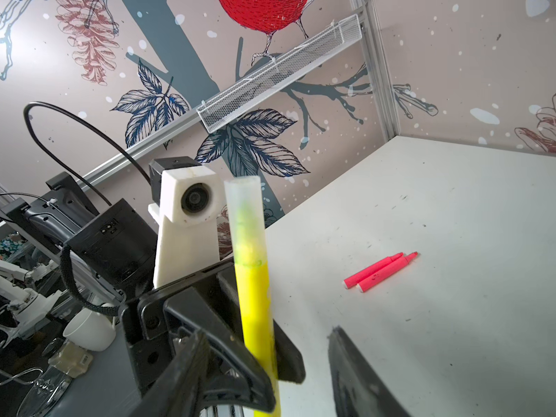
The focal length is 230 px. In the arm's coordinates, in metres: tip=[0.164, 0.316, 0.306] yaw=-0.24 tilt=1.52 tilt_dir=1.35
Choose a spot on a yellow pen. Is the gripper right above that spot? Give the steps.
Yellow pen: pixel (243, 188)
Spot straight below the gripper: (295, 379)
Offset right in the image ~ 0.012 m (measured in the arm's xy plane; from this camera angle, the point appears left of the landing spot)
Offset up in the image ~ 0.027 m
Image right, in the arm's axes = (cos(yaw), sin(yaw)) = (cos(-0.24), sin(-0.24)) = (0.971, -0.238)
Image up, in the arm's axes = (-sin(yaw), cos(yaw)) = (0.238, 0.971)
Move = offset right * image right + offset up * image up = 0.012 * (0.971, -0.238) + 0.027 * (0.238, 0.971) = (0.018, 0.023) m
Goal = tip + move = (0.164, 0.316) + (0.018, 0.023) = (0.182, 0.339) m
Distance to move = sqrt(0.018**2 + 0.023**2) = 0.029 m
Lined up (within 0.02 m)? 0.029 >= 0.02, so no
